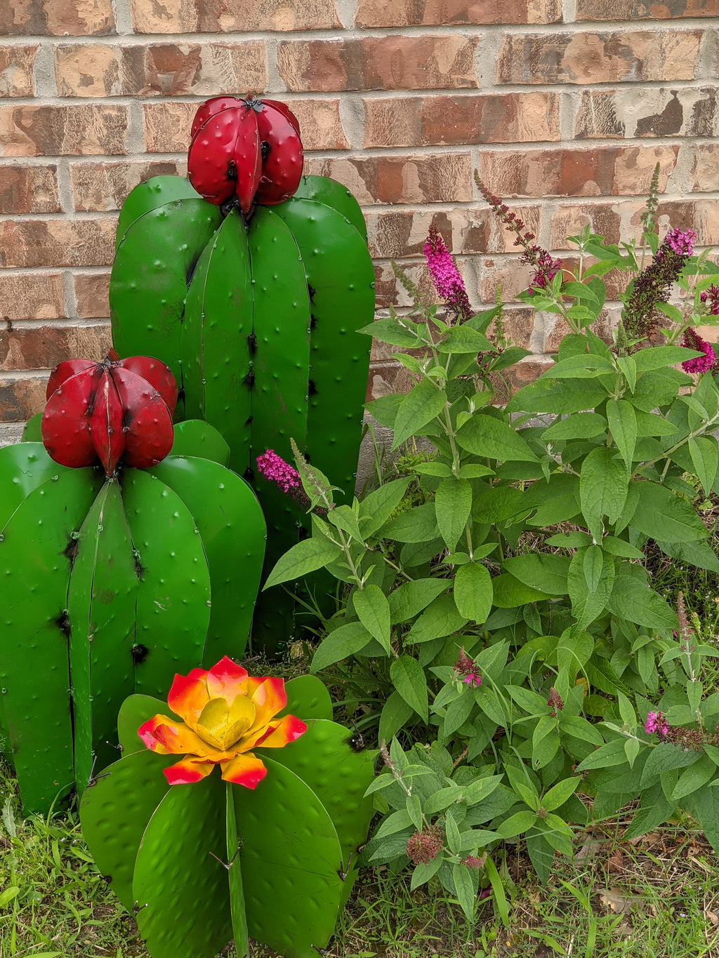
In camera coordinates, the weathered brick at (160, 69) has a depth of 1.50 m.
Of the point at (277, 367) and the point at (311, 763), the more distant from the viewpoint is the point at (277, 367).
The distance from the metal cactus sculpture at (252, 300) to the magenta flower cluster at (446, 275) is 0.25 m.
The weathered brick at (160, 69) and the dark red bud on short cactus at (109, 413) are 0.55 m apart.
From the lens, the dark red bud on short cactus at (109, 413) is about 1.15 m away.
